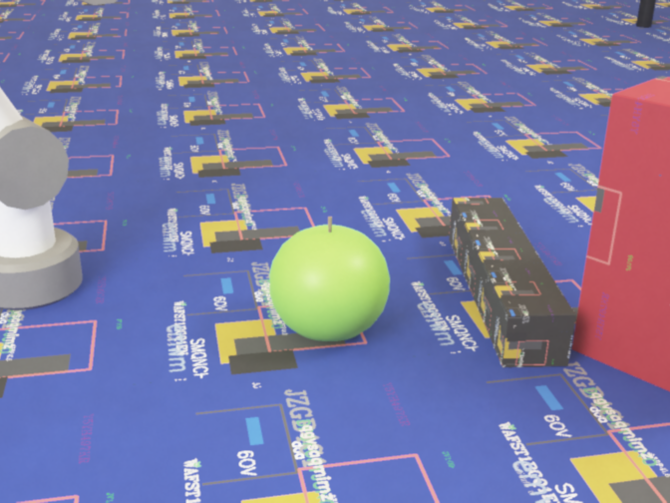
### Please compare the spot at pixel (269, 168) and the spot at pixel (482, 255) and say which is nearer to the camera.
The spot at pixel (482, 255)

### How far away from the viewer does the box at (510, 285) sit?
54.0 centimeters

### Estimate depth: the spot at pixel (596, 277).
51.3 centimeters

### Find the depth of the spot at pixel (441, 222).
72.8 centimeters

### Guess how far the spot at pixel (491, 497) is from the lens.
41.7 centimeters

### What's the 3D distance the box at (510, 285) to the spot at pixel (669, 369)?
10.6 centimeters

### Please determine how far apart the spot at pixel (491, 497) and the spot at pixel (441, 222) are.
34.5 centimeters

### Is the spot at pixel (606, 35) at less than 400 centimeters from the camera?
Yes

